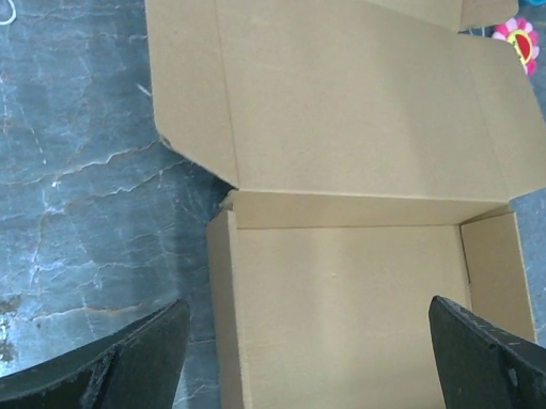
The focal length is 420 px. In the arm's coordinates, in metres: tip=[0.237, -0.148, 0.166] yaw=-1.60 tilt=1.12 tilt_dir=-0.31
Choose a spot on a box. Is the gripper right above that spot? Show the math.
Box: pixel (375, 134)
Spot straight below the gripper: (197, 318)
Offset right in the picture ≈ 0.110 m
Offset up in the picture ≈ 0.134 m
Picture right, in the arm's axes = (cos(yaw), sin(yaw)) = (cos(-1.60), sin(-1.60)) = (-0.029, -1.000)
Picture up, in the arm's axes = (-sin(yaw), cos(yaw)) = (1.000, -0.029)
Move = offset right × picture right + offset up × picture up = 0.110 × (-0.029, -1.000) + 0.134 × (1.000, -0.029) = (0.131, -0.114) m
New position = tip + move = (0.237, -0.148) + (0.131, -0.114) = (0.368, -0.262) m
Distance to move = √(0.131² + (-0.114)²) = 0.174 m
Lined up (within 0.02 m)? 0.174 ≥ 0.02, so no
